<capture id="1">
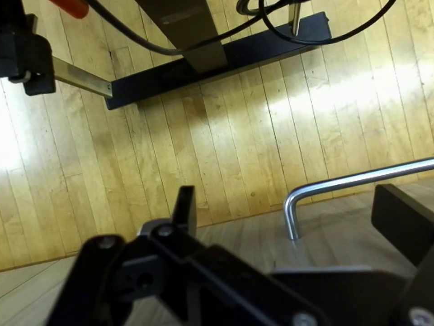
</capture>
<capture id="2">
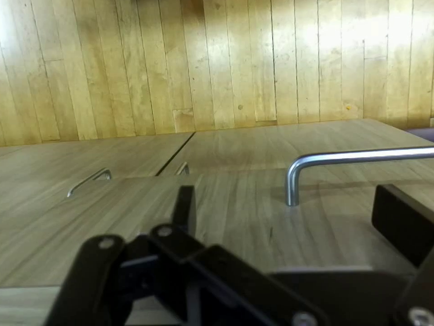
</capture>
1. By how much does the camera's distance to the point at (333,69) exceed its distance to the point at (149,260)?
75.4 centimetres
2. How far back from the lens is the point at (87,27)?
89.5 centimetres
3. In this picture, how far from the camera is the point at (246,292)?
7.8 centimetres
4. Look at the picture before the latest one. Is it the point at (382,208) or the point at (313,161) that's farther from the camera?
The point at (313,161)
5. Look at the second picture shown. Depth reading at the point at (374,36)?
83.1 centimetres
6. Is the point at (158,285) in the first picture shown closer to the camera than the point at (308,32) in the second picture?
Yes
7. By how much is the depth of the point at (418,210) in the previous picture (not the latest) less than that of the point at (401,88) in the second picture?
72.7 centimetres
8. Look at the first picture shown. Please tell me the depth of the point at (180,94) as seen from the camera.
94.3 centimetres
